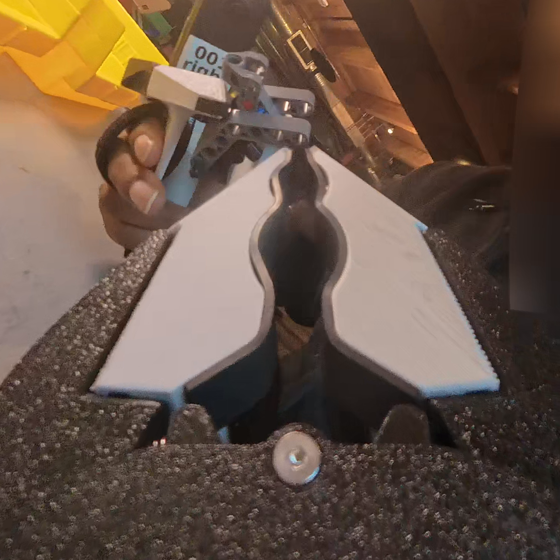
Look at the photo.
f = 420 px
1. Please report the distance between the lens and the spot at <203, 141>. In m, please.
0.165 meters
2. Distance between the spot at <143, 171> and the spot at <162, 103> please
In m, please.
0.034 meters
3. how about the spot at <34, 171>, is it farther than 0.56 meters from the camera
no
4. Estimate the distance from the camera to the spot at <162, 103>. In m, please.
0.178 meters
